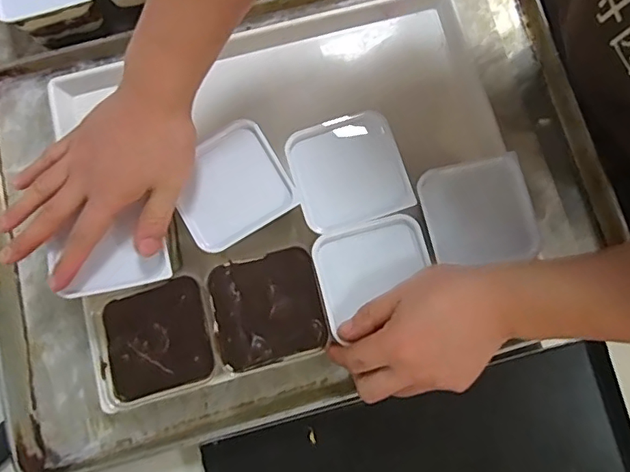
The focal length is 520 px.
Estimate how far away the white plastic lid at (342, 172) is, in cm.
45.4
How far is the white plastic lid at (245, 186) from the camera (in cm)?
45.2
